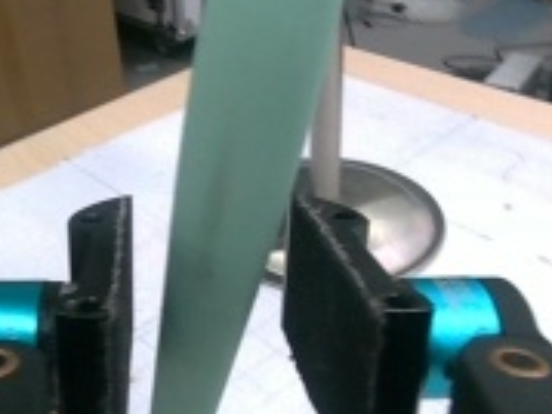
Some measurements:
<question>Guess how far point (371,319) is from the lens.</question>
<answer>Approximately 3.0 inches.</answer>
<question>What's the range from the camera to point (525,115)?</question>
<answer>Approximately 23.3 inches.</answer>
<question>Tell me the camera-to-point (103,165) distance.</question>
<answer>Approximately 20.4 inches.</answer>
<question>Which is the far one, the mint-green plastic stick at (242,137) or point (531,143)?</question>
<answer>Point (531,143).</answer>
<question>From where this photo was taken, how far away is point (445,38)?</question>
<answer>Approximately 95.1 inches.</answer>
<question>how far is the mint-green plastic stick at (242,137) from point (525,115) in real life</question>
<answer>Approximately 21.5 inches.</answer>
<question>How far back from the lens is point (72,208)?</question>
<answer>Approximately 18.4 inches.</answer>
